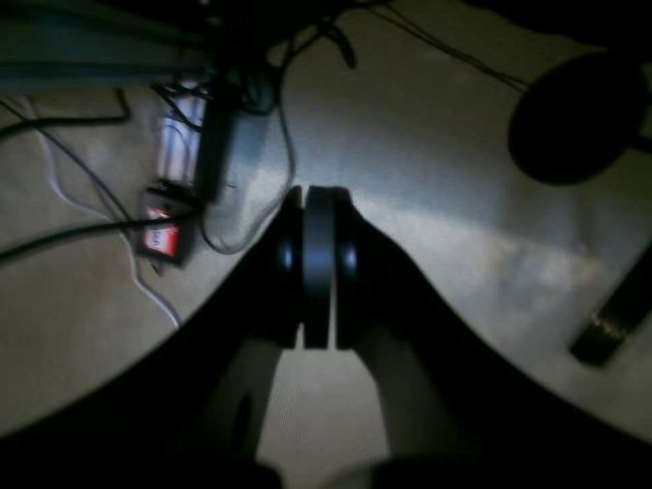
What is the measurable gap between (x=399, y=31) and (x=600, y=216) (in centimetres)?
28.5

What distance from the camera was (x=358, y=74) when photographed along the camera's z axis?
0.335m

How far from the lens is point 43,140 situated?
352 mm

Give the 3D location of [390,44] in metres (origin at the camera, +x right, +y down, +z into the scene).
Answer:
(0.056, -0.175, 0.325)

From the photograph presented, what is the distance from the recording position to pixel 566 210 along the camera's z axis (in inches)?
15.45

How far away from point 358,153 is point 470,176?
0.116 metres

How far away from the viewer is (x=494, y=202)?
388 millimetres

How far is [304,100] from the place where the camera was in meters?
0.344

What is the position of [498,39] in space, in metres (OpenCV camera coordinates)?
(0.150, -0.179, 0.324)

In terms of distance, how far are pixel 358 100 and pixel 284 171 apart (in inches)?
3.83

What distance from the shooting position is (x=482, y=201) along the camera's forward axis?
1.273 ft

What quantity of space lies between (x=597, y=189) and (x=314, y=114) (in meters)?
0.299

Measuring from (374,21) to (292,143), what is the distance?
12.6 cm

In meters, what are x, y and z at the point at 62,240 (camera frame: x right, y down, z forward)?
(-0.284, -0.005, 0.398)

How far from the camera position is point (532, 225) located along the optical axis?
0.399 metres

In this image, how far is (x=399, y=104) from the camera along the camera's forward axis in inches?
13.65

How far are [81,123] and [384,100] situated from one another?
0.285 metres

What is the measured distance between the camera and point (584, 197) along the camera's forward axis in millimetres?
386
